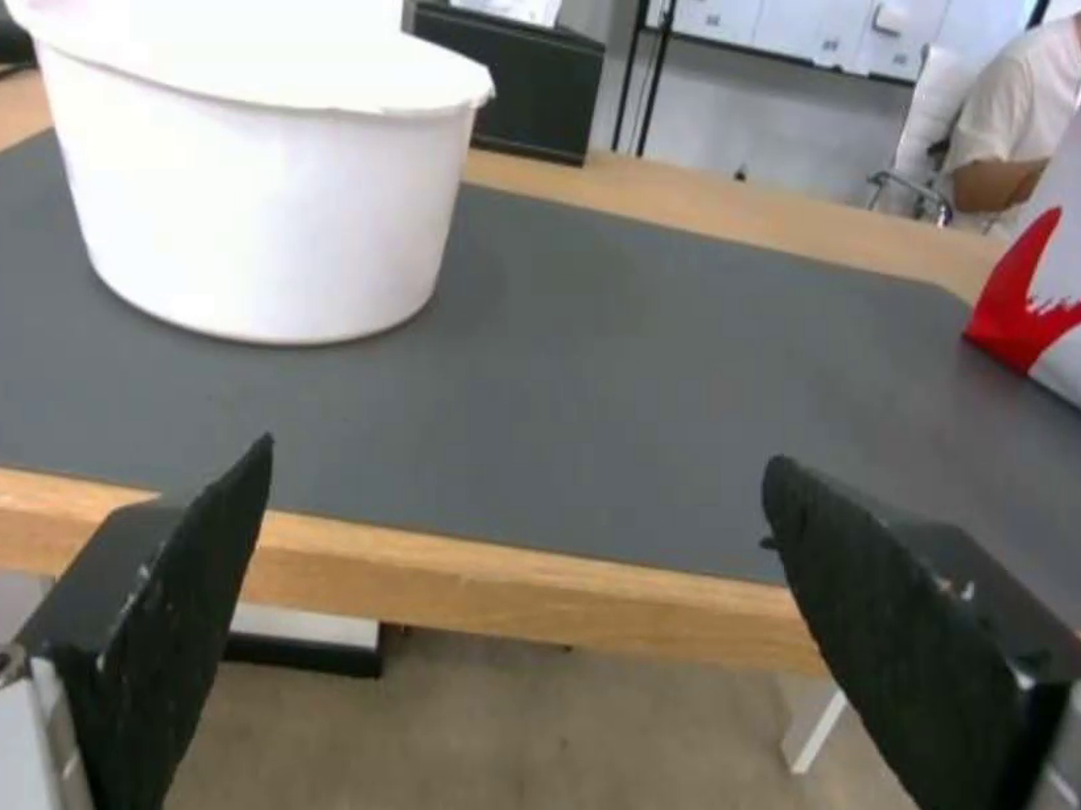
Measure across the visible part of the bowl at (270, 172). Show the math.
Physical size ≈ 17.9 cm
Edges: (66, 172), (462, 172)
Apparent size = 462 − 66 = 396 px
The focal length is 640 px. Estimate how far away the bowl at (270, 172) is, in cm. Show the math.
Distance from the camera = focal length × physical size ÷ apparent size = 640 × 17.9 ÷ 396 = 28.9 cm
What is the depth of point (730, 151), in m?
2.98
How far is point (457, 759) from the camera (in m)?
1.08
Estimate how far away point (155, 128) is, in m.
0.25
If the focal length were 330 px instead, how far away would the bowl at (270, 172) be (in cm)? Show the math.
Distance from the camera = focal length × physical size ÷ apparent size = 330 × 17.9 ÷ 396 = 14.9 cm
